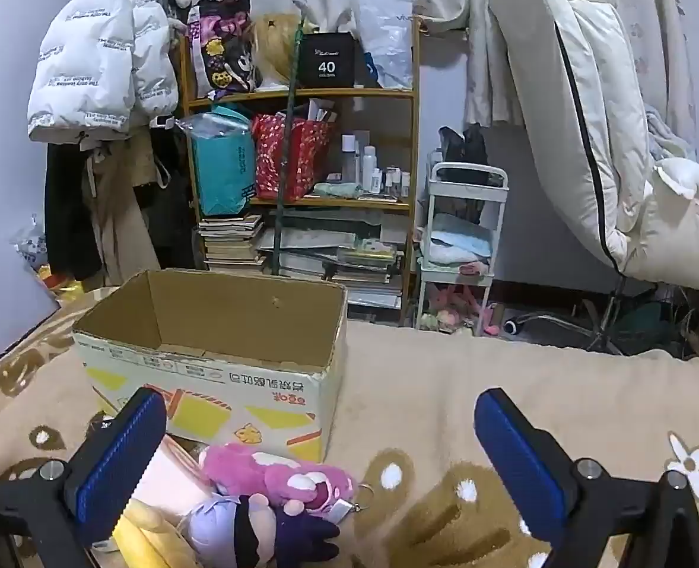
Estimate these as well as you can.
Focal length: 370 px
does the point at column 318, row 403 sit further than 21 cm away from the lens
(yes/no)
yes
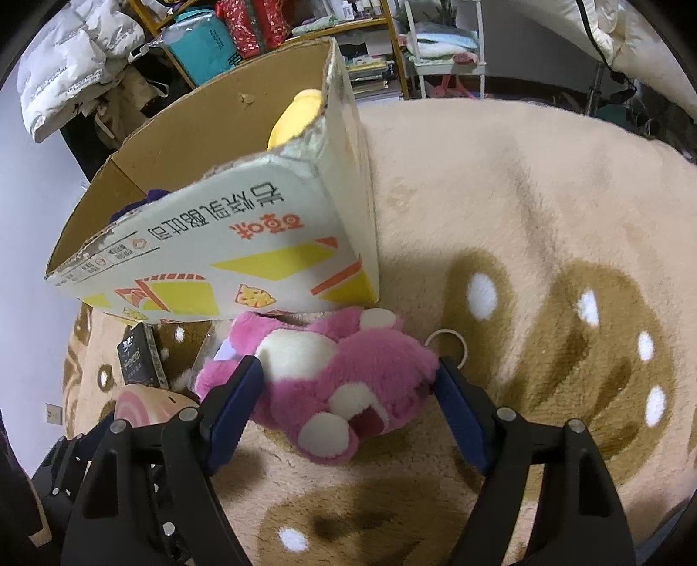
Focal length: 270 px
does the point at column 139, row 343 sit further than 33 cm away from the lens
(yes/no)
no
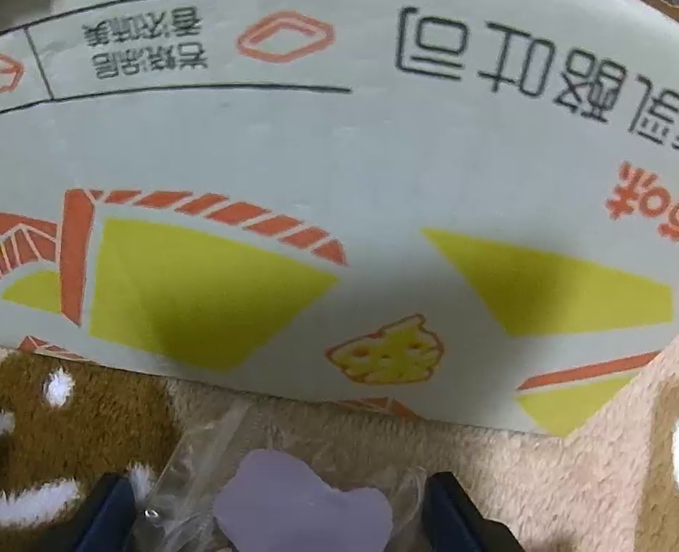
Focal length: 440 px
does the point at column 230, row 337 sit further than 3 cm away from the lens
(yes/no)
yes
